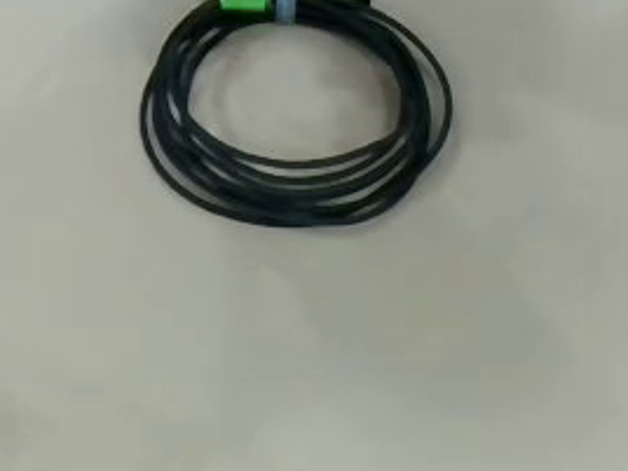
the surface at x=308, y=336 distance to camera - 40.9 centimeters
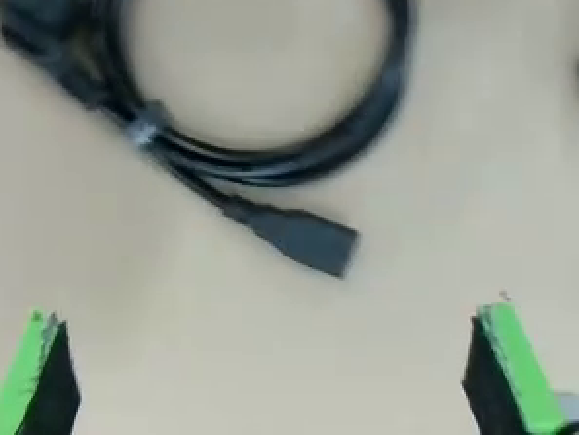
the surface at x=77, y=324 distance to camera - 31.2 centimeters
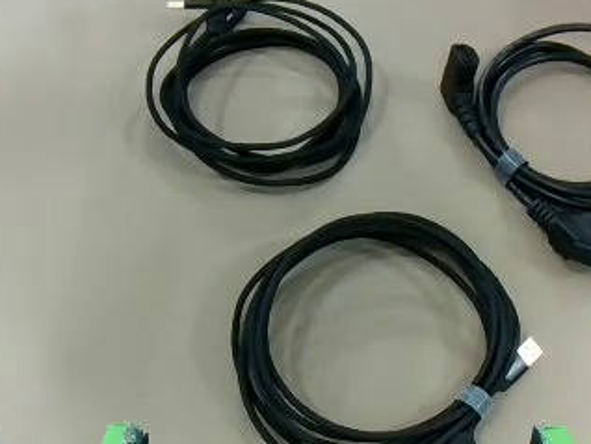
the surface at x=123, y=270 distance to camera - 39.0 centimeters
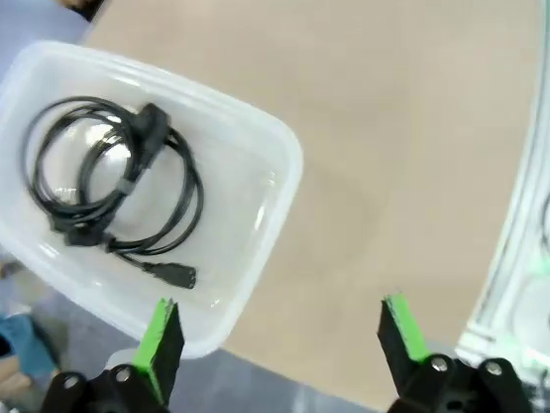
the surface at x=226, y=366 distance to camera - 122.8 centimeters
